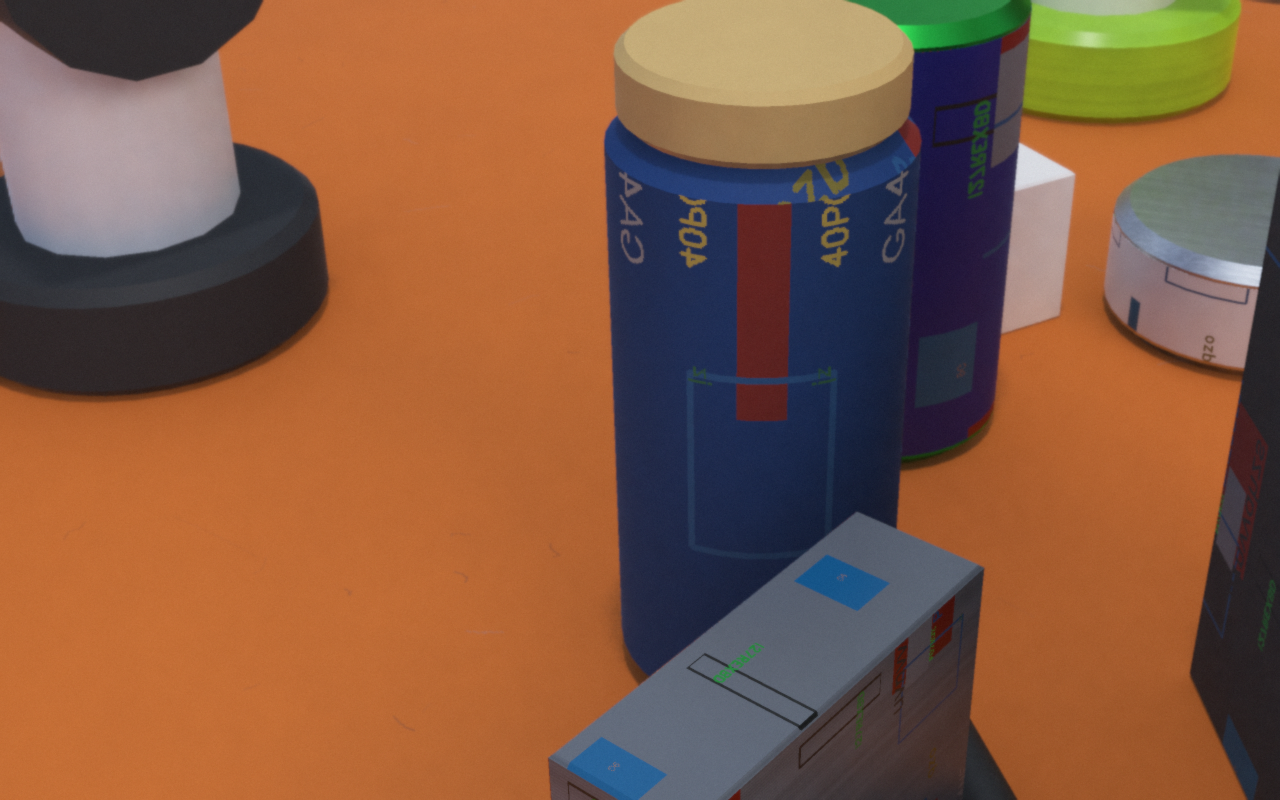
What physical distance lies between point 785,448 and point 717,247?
0.150ft

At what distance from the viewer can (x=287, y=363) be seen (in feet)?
1.747

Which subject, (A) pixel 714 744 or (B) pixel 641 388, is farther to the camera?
(B) pixel 641 388

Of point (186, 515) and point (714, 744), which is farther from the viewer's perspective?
point (186, 515)

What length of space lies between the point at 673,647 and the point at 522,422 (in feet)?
0.424

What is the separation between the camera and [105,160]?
19.79 inches

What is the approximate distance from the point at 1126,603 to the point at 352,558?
0.189 meters

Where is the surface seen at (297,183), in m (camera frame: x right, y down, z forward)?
(-0.106, -0.067, 0.557)

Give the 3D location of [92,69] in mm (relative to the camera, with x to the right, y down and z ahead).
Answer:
(-143, -86, 470)

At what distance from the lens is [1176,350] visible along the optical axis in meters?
0.516

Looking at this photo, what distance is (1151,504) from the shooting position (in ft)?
1.514

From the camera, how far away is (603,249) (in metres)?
0.591

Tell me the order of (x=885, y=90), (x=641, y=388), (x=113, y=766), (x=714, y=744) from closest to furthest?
(x=714, y=744) → (x=885, y=90) → (x=641, y=388) → (x=113, y=766)

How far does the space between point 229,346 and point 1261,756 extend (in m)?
0.304

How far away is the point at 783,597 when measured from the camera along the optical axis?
30.9 centimetres

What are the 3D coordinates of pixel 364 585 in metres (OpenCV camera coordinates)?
(-0.067, 0.045, 0.440)

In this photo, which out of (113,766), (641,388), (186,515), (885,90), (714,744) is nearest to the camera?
(714,744)

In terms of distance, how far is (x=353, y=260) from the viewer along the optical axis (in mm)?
588

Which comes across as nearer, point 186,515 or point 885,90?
point 885,90

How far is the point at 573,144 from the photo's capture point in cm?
66.3

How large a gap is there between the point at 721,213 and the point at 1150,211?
0.790 feet

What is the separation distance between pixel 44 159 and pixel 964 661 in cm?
31.0

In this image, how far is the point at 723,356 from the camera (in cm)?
34.4
